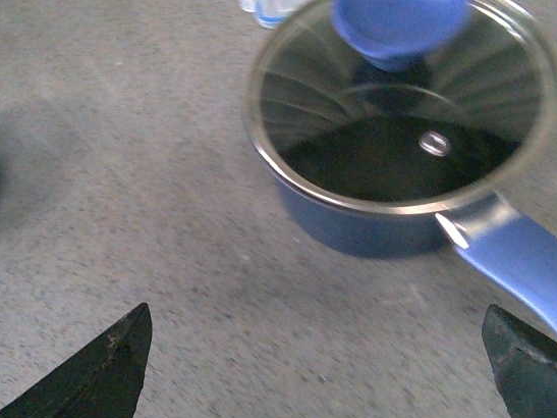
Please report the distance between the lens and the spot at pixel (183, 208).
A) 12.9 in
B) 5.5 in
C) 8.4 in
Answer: A
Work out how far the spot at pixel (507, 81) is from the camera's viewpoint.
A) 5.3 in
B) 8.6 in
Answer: B
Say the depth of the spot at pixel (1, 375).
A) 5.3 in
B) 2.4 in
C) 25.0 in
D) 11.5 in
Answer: D
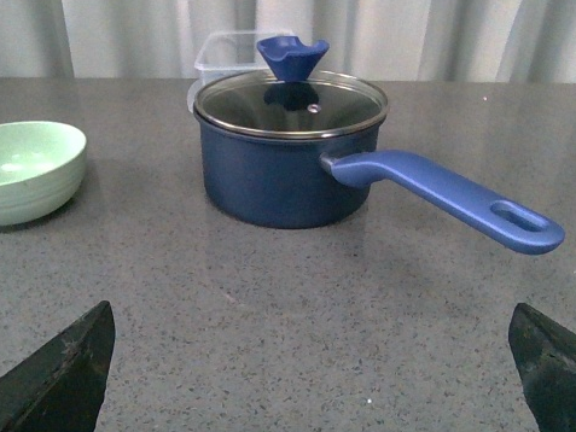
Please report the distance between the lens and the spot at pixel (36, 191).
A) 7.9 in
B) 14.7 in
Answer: B
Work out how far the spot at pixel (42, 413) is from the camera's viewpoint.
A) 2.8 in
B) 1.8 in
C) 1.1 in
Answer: A
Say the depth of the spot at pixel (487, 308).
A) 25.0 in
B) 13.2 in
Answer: B
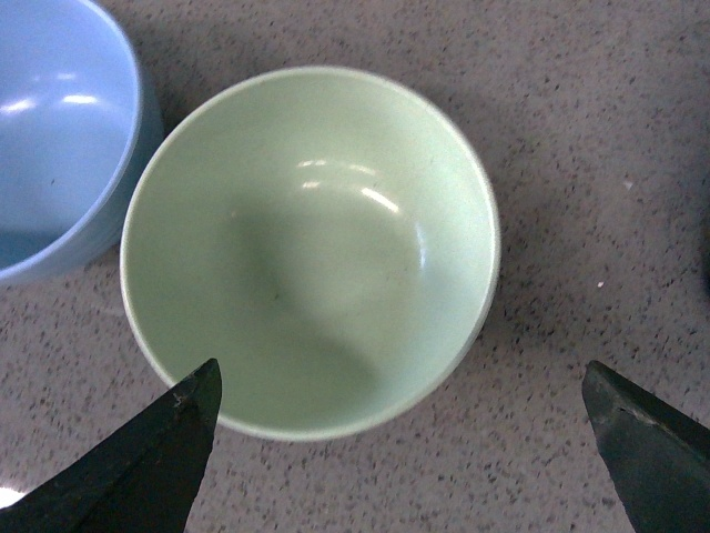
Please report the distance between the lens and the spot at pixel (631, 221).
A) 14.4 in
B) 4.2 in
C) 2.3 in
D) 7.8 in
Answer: D
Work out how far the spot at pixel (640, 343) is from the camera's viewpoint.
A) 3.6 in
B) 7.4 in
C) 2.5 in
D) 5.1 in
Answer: B
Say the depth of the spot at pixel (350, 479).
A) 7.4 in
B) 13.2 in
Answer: A
